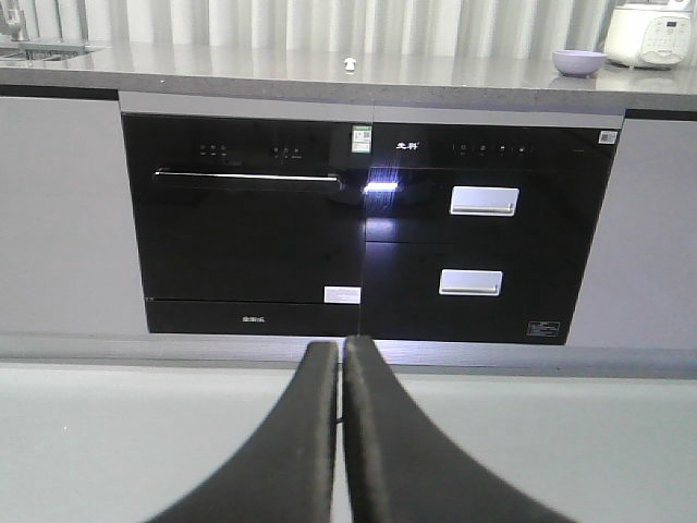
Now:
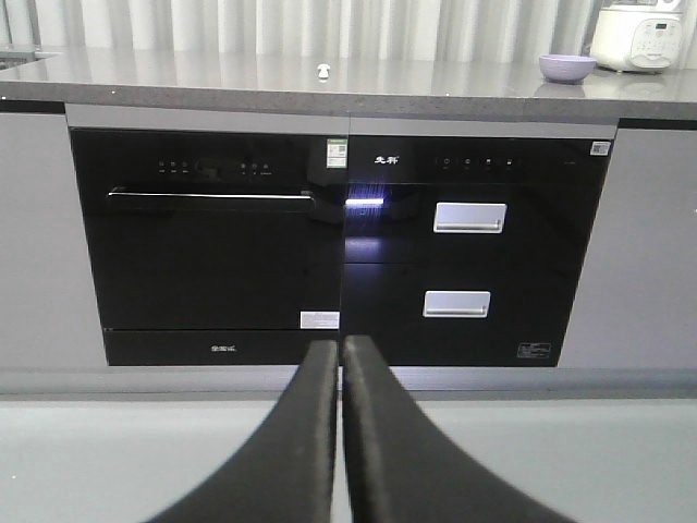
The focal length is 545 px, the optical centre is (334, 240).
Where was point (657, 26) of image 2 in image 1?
[667, 24]
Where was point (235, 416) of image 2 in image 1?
[262, 383]
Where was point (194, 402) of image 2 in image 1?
[225, 369]
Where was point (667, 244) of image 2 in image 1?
[671, 229]
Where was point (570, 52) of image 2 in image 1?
[583, 49]
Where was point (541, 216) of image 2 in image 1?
[551, 200]
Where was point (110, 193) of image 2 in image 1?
[156, 173]
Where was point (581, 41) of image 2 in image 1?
[595, 39]
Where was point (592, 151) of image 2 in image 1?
[600, 140]
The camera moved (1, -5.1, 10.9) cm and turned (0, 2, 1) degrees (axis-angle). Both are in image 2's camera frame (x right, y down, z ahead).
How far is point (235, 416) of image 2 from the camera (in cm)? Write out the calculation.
Match in image 1: (262, 383)
Lens distortion: small
Without the rotation = (262, 383) rotated by (0, -2, -1) degrees = (245, 385)
Shift in y = 385 - 416 = -31 px
Pixels from centre = 385 - 240 = 145 px
Depth = (focal length * move down - pixels from centre * move ahead) / shift = (545 * (-5.1) - 145 * 10.9) / (-31) = (-2779.5 - 1580.5) / (-31) = -4360 / (-31) = 140.6 cm
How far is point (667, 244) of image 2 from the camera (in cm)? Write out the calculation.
Match in image 1: (671, 229)
Lens distortion: small
Without the rotation = (671, 229) rotated by (0, -2, -1) degrees = (645, 224)
Shift in x = 645 - 667 = -22 px
Pixels from centre = 645 - 334 = 311 px
Depth = (focal length * move right - pixels from centre * move ahead) / shift = (545 * 1 - 311 * 10.9) / (-22) = (545 - 3389.9) / (-22) = -2844.9 / (-22) = 129.3 cm
